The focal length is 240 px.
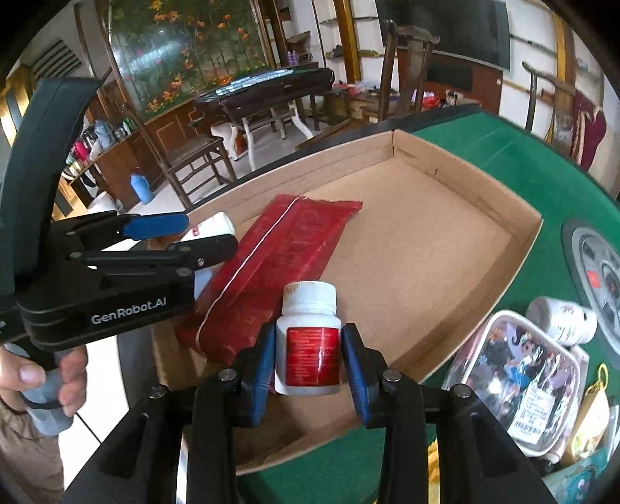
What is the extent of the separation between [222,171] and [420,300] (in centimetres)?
211.6

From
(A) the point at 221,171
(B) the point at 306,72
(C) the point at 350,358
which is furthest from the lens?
(A) the point at 221,171

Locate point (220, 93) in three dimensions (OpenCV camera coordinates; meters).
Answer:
(-0.579, -1.179, 1.208)

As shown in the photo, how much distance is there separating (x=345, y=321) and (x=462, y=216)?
0.154m

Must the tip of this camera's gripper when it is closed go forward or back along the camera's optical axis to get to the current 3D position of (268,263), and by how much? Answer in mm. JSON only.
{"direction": "forward", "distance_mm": 26}

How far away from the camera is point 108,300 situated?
0.064 meters

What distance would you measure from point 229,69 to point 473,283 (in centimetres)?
320.1

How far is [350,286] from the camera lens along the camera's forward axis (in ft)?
0.538

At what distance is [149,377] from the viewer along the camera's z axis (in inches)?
5.62

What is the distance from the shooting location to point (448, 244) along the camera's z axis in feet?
0.561

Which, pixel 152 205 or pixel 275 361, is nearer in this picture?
pixel 275 361

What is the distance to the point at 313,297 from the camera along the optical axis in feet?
0.370

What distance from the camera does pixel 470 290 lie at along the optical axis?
5.60 inches

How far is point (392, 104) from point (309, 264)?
1.772 metres

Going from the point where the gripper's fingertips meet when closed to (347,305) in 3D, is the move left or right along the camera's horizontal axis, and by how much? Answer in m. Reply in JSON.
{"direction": "right", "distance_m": 0.026}

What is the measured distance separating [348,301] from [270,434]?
10.0cm

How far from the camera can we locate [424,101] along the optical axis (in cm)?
156.1

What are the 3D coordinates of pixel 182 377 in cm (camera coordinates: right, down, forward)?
(-7.9, 6.9, 12.5)

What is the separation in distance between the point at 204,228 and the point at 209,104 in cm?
163.2

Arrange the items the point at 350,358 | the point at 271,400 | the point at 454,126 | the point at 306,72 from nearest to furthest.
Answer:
the point at 350,358 < the point at 271,400 < the point at 454,126 < the point at 306,72

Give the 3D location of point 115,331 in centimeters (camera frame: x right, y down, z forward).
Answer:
(-7.5, 2.5, 6.9)

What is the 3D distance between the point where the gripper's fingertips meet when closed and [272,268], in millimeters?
48

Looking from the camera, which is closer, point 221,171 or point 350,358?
point 350,358

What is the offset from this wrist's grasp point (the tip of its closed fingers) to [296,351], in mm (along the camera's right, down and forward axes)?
(-5, -1, -31)

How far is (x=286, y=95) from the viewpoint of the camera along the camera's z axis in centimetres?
127.0

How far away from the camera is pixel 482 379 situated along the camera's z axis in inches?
3.32

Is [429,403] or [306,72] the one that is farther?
[306,72]
